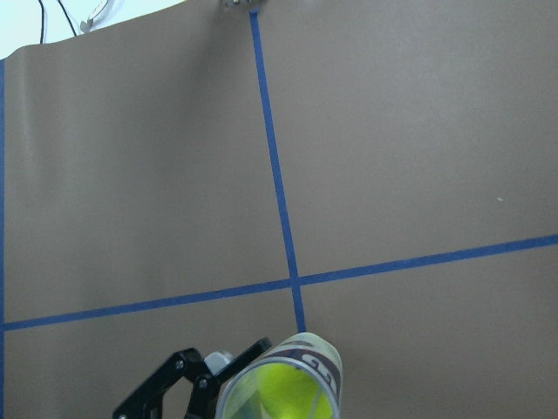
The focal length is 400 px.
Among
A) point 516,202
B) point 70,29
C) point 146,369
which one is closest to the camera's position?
point 516,202

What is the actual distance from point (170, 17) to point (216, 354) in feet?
1.602

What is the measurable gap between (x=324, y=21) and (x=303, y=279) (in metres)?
0.328

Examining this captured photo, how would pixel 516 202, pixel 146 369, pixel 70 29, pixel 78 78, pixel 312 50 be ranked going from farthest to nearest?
pixel 70 29
pixel 78 78
pixel 312 50
pixel 146 369
pixel 516 202

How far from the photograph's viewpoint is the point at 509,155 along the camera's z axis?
44.0 centimetres

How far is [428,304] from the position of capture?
0.430 m

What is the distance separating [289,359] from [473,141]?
32.9 cm

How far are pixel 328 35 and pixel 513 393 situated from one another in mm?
453

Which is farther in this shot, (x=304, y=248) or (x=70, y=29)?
(x=70, y=29)

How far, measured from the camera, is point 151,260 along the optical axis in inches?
19.91

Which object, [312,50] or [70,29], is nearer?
[312,50]

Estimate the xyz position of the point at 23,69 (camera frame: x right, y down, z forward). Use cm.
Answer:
(-38.4, -20.9, 60.3)

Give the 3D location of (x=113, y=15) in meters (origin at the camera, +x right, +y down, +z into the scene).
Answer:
(-0.294, -0.343, 0.713)

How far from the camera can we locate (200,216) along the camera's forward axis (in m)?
0.503

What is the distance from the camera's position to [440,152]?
0.456 m

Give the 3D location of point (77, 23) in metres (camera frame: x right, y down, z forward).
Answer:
(-0.365, -0.334, 0.725)

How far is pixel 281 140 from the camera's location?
1.638 ft

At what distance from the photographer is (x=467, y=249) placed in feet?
1.417

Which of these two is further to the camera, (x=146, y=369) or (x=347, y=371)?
(x=146, y=369)

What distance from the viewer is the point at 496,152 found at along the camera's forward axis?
444 millimetres

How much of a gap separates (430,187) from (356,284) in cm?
13.7

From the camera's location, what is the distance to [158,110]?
1.783 ft

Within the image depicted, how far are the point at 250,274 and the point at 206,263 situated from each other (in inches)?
2.28
